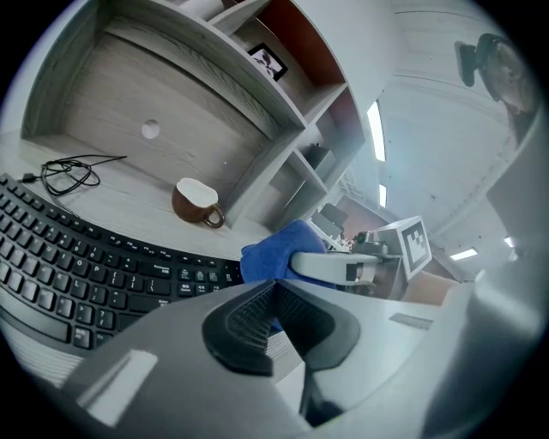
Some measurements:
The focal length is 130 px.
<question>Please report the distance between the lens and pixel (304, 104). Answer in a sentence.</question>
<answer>Pixel (304, 104) has a depth from the camera of 33.2 cm.</answer>
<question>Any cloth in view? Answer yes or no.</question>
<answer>Yes</answer>
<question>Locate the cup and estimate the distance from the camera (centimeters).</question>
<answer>(196, 201), 22.8 cm</answer>
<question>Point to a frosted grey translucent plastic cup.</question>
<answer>There isn't a frosted grey translucent plastic cup in this view.</answer>
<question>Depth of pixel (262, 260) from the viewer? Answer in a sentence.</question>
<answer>Seen from the camera, pixel (262, 260) lies at a depth of 15.4 cm.</answer>
